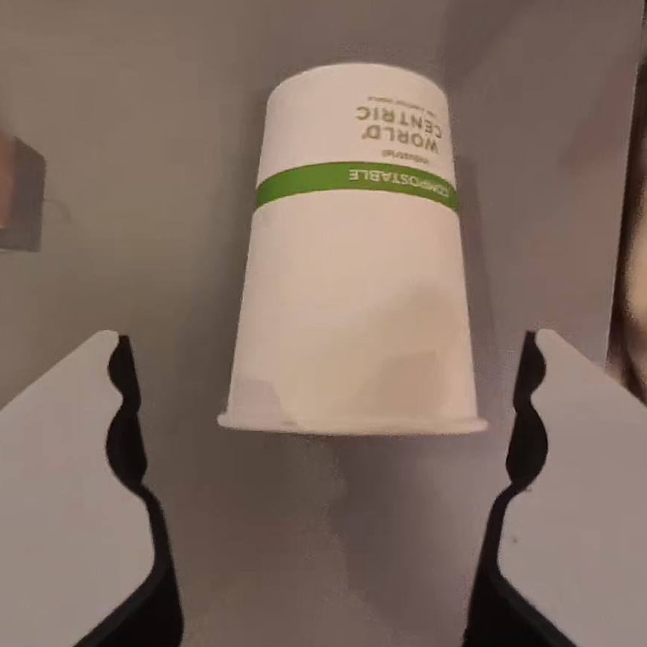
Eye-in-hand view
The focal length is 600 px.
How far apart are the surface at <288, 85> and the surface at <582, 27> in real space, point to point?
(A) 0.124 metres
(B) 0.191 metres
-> (A)
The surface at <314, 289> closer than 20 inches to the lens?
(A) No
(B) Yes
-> (B)
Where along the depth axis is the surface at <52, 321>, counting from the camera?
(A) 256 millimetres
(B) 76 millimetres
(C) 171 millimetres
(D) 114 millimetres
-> (A)
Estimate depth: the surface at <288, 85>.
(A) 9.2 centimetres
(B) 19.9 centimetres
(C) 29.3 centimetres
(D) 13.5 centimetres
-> (B)
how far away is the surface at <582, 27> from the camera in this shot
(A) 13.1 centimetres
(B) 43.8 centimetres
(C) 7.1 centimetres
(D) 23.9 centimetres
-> (D)
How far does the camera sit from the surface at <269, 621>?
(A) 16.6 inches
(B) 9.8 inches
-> (B)
